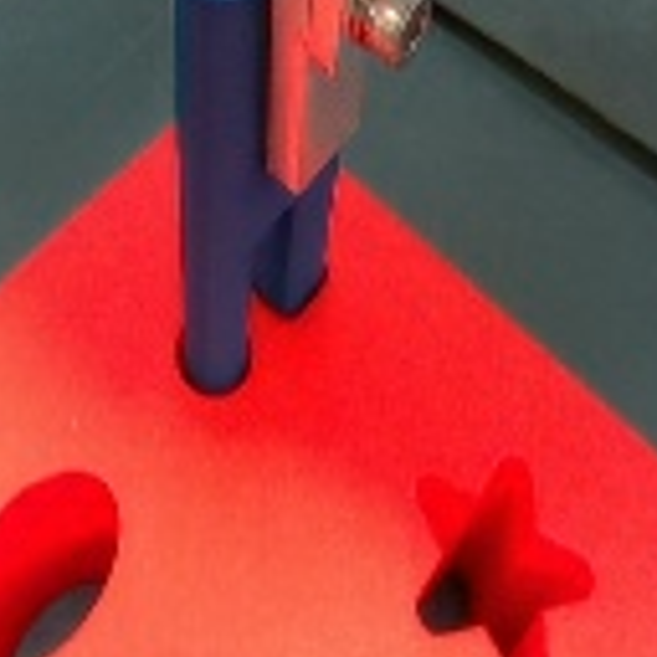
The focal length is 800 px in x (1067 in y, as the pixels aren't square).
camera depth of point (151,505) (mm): 166
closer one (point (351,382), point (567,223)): point (351,382)
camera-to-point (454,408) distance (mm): 189
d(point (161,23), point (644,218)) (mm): 186
